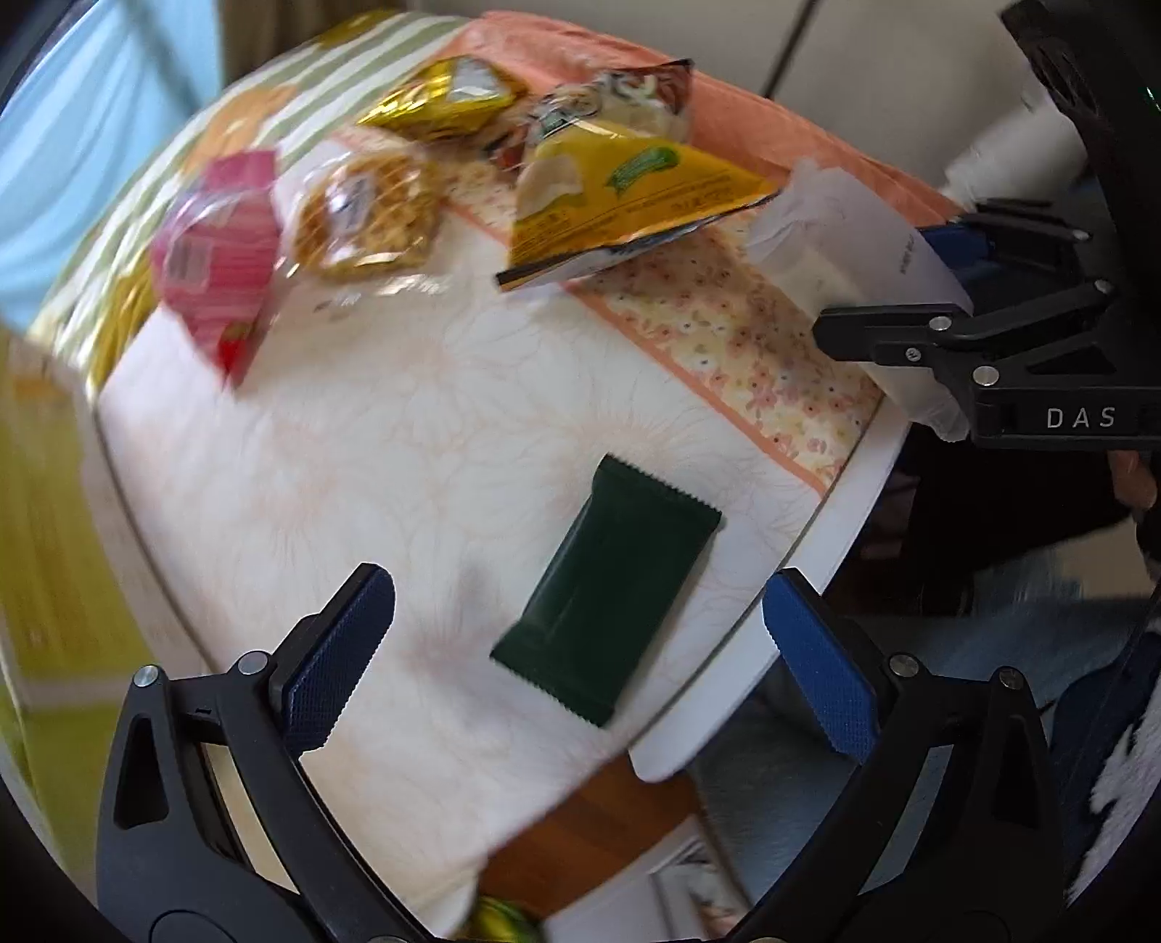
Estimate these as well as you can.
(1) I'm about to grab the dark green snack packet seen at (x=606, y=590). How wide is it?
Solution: 5.1 cm
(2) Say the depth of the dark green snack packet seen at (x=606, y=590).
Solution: 17.2 cm
